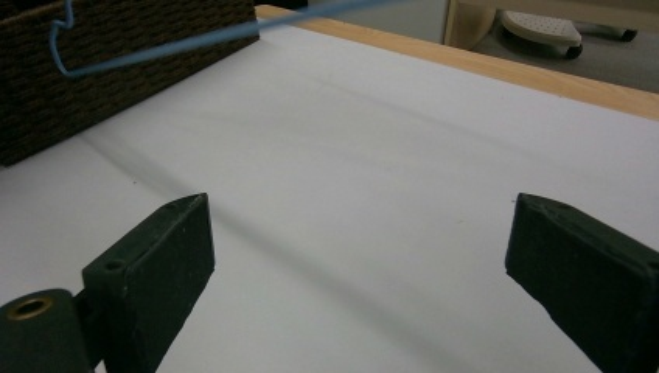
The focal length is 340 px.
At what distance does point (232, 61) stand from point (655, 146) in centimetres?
49.5

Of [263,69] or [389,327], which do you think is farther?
[263,69]

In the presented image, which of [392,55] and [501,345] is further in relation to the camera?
[392,55]

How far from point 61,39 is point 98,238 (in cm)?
22.2

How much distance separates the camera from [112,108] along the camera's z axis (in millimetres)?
407

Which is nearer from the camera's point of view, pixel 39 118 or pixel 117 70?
pixel 39 118

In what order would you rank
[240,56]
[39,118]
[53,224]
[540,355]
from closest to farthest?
[540,355]
[53,224]
[39,118]
[240,56]

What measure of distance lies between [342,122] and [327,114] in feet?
0.077

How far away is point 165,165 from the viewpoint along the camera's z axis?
34.2 centimetres

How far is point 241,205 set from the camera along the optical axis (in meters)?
0.294

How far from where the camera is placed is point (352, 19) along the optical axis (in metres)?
1.598

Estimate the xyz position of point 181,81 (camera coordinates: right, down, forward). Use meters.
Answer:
(-0.203, -0.144, 0.462)

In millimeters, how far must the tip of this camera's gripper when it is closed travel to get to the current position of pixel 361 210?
168

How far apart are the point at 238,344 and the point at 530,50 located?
1874 millimetres

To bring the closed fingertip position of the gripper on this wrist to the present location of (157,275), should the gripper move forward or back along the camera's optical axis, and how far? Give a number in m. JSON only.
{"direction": "back", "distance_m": 0.044}

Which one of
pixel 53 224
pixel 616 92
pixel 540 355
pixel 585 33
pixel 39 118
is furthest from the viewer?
pixel 585 33

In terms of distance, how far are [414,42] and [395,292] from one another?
1.395ft

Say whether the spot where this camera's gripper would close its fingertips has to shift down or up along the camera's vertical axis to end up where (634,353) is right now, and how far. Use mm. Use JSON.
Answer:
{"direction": "down", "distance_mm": 25}

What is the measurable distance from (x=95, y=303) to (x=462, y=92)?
400mm

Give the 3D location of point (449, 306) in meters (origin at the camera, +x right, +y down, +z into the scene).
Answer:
(0.078, 0.078, 0.217)

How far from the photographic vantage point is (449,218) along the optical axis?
0.265 metres

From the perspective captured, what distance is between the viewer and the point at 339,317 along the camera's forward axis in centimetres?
21.8

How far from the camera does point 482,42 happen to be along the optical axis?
1700 mm

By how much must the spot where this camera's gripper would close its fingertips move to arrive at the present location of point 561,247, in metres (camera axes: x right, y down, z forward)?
(0.045, 0.008, -0.035)

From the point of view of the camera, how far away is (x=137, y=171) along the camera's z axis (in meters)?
0.339

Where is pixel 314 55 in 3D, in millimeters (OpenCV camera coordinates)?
(-20, -187, 482)

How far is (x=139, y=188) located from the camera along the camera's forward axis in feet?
1.052
